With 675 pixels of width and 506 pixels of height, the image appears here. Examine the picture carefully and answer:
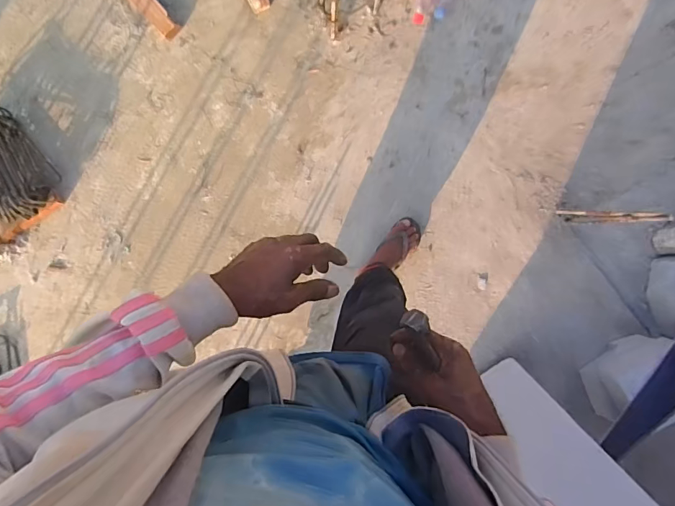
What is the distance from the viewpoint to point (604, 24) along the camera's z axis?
4.637 feet

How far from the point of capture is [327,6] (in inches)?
51.05

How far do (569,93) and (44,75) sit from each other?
1795mm

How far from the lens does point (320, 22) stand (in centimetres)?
138.2

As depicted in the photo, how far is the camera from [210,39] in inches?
55.48

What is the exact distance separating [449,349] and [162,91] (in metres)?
1.34

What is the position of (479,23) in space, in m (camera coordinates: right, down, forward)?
(0.484, -0.787, 1.410)

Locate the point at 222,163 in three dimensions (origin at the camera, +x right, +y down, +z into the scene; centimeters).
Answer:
(-38.5, -30.2, 138.9)

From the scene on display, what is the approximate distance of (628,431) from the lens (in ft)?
3.73

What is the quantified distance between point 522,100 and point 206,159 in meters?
1.06

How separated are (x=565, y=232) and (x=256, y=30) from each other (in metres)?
1.21

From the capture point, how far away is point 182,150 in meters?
1.39

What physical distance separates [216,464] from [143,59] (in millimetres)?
1510

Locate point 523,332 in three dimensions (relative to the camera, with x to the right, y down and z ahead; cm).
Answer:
(56.7, 23.7, 136.4)

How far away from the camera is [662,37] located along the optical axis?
4.585 feet

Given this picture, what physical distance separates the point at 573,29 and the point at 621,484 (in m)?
1.33

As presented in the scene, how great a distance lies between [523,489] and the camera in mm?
321

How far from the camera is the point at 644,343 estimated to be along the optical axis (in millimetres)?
1232
